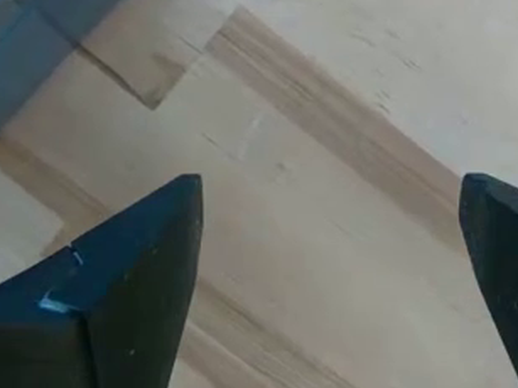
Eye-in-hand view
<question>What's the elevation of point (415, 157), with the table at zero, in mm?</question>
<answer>Its height is 0 mm.</answer>
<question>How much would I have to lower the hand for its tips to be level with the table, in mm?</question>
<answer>I'd estimate 66 mm.</answer>
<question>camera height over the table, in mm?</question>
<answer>The camera is at 175 mm.</answer>
